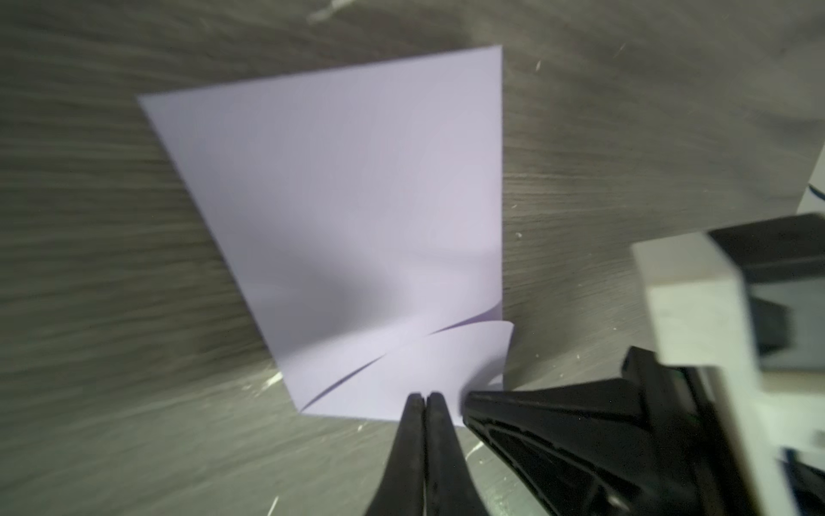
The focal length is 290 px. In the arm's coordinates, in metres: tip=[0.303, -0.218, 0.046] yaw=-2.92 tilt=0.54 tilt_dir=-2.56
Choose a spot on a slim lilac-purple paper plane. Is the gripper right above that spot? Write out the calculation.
Slim lilac-purple paper plane: at (339, 169)
Spot straight below the gripper: (378, 354)
Offset right in the picture ≈ -0.012 m
Offset up in the picture ≈ 0.071 m
Picture right, in the arm's axes = (cos(yaw), sin(yaw)) = (cos(-2.92), sin(-2.92)) = (-0.976, -0.220)
Picture up, in the arm's axes = (-sin(yaw), cos(yaw)) = (0.220, -0.976)
Move = offset right × picture right + offset up × picture up = -0.012 × (-0.976, -0.220) + 0.071 × (0.220, -0.976) = (0.027, -0.067) m
Target = tip + move = (0.303, -0.218) + (0.027, -0.067) = (0.330, -0.285) m
Distance to move = √(0.027² + (-0.067)²) = 0.072 m
Lined up (within 0.02 m)? 0.072 ≥ 0.02, so no
